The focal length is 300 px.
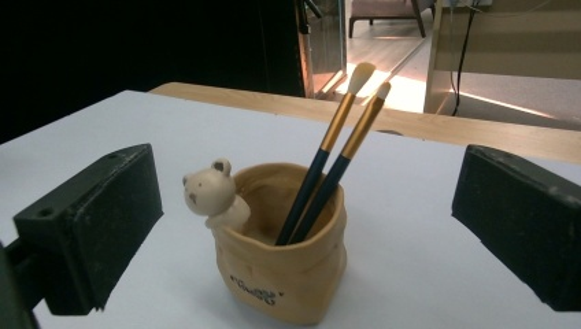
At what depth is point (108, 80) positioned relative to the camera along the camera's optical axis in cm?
114.9

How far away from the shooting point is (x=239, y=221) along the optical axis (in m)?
0.158

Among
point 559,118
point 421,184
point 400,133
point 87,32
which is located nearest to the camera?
point 421,184

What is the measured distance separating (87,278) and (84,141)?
0.483 m

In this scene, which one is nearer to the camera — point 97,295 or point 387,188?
point 97,295

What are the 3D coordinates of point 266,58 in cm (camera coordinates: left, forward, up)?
(11.0, 144.6, 52.0)

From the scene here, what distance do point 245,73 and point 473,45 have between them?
1.030m

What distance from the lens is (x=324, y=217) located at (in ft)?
0.632

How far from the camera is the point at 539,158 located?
27.2 cm

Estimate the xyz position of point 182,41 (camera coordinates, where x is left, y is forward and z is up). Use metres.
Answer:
(0.511, 1.425, 0.594)

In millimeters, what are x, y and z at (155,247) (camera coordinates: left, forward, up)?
(115, 254, -71)

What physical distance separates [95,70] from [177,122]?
0.890 metres

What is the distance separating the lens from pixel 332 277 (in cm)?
17.2

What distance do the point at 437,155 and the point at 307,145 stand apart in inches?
5.50

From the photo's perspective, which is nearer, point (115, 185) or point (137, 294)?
point (115, 185)

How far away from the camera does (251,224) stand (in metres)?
0.220

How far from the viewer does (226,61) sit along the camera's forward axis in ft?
5.069

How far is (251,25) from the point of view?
135.5cm

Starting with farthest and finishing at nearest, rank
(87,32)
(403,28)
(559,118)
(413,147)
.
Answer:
(403,28), (559,118), (87,32), (413,147)

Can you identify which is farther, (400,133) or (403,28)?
(403,28)

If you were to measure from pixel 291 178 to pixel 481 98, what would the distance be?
1941mm

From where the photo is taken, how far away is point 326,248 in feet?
0.499

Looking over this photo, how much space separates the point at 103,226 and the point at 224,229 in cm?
9.1
